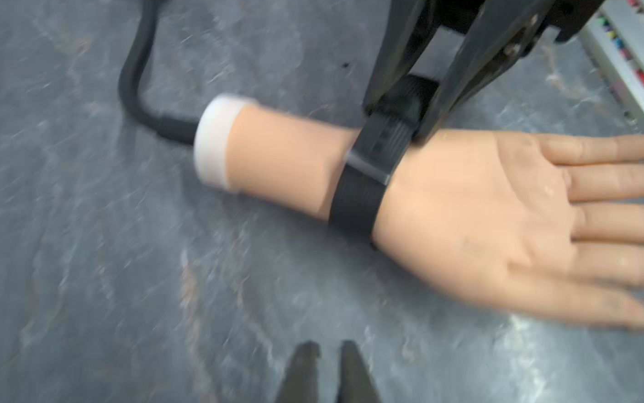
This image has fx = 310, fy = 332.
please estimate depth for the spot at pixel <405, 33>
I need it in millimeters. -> ~120 mm
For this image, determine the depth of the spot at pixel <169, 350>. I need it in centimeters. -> ~18.0 cm
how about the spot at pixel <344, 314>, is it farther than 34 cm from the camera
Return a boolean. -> false
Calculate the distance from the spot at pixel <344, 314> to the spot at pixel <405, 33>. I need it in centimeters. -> ~13.7 cm
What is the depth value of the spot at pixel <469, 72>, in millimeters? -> ~110 mm
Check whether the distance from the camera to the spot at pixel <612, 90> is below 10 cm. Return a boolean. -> false
